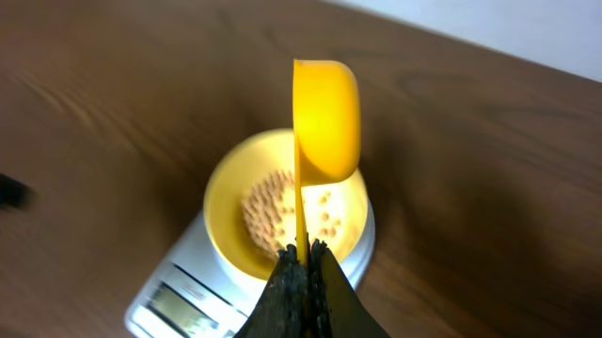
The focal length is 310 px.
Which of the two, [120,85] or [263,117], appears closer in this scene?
[263,117]

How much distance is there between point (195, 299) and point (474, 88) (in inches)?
15.11

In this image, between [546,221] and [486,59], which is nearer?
[546,221]

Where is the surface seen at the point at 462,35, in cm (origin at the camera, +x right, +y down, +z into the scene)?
(22.0, -17.7, 40.5)

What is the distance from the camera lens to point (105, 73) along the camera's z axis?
1.373 feet

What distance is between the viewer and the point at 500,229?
0.289m

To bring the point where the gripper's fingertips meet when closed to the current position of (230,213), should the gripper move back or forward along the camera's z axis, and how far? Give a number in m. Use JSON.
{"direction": "forward", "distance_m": 0.156}

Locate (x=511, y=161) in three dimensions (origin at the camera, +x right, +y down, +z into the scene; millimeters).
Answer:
(227, -6, 322)

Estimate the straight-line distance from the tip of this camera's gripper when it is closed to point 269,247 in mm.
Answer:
161

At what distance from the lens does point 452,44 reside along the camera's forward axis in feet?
1.333

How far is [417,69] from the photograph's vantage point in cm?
38.9

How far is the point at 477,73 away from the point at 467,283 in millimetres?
259

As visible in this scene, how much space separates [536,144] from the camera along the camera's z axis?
330 millimetres

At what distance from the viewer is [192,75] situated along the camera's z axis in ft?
1.335

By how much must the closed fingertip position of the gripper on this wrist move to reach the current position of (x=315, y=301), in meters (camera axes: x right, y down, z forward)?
(0.004, -0.004, -0.026)

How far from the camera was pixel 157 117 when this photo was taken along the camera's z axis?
1.235 ft

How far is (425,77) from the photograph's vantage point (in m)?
0.382

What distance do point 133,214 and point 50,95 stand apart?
0.766ft

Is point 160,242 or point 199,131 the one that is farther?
point 199,131

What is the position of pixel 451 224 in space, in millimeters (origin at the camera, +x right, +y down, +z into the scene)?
(149, 56, 294)

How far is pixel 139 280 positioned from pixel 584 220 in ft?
1.402

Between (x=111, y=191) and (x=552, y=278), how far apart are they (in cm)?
44.0

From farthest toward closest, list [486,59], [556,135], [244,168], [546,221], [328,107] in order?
[486,59] → [556,135] → [546,221] → [244,168] → [328,107]

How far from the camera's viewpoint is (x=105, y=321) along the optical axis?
27.1cm

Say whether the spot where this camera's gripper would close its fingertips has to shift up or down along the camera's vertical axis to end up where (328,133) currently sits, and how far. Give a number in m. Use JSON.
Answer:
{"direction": "up", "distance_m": 0.048}

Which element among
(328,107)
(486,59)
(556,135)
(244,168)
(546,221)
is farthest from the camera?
(486,59)

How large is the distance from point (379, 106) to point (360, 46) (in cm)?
10.5
